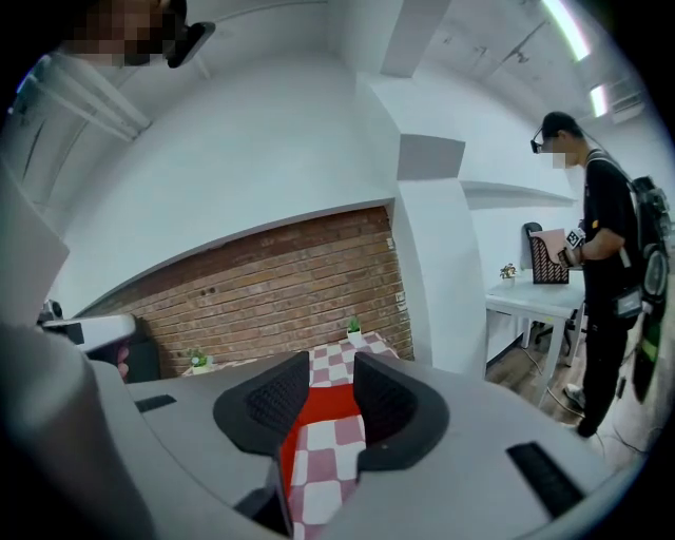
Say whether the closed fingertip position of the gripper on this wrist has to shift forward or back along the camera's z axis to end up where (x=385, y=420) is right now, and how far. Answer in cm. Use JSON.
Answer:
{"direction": "back", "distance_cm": 4.0}

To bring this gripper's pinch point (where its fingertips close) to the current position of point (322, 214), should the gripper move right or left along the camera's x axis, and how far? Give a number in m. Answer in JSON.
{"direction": "left", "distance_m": 0.044}

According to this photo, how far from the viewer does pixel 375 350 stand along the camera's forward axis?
2.146ft

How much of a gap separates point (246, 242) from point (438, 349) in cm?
116.1

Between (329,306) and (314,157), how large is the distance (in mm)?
768

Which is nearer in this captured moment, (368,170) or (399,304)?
(368,170)

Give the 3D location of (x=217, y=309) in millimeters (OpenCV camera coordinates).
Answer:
(-660, 192, 792)

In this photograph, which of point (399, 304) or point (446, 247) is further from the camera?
point (399, 304)

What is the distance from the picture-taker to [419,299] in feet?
2.402

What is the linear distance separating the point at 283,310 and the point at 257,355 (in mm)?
322

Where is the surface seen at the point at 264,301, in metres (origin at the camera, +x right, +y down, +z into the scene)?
(-0.367, 0.134, 0.812)

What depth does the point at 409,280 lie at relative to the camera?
788mm

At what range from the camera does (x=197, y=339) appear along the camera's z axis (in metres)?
0.782

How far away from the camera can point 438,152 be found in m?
0.554

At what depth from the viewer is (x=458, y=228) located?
2.202 feet

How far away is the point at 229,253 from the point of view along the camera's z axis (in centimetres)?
79.0

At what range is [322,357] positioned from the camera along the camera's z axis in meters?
0.712

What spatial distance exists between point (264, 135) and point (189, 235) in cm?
66.0

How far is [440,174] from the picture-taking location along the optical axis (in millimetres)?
647

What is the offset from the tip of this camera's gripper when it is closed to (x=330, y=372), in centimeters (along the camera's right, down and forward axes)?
(-0.1, 33.1, 47.0)

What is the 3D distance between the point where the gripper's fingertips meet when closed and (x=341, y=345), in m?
0.744

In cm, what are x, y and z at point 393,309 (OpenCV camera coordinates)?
(35.0, 19.1, 86.5)

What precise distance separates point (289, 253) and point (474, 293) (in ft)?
3.333

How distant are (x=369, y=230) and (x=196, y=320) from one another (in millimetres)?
1159

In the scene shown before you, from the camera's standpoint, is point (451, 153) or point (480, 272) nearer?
point (451, 153)
